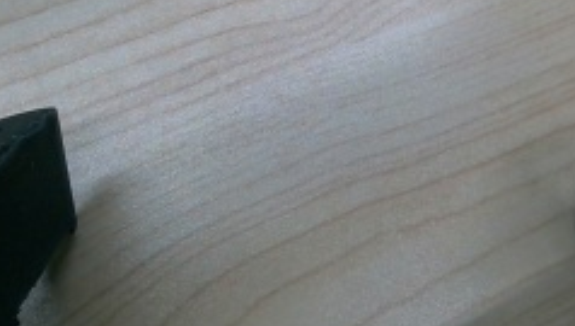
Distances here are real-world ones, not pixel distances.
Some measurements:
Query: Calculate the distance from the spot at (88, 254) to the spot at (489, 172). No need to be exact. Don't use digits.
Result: eight centimetres
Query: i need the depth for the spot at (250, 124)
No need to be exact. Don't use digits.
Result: ten centimetres
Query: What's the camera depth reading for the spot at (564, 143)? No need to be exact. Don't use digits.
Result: ten centimetres
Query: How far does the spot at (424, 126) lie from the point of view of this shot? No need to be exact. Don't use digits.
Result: ten centimetres
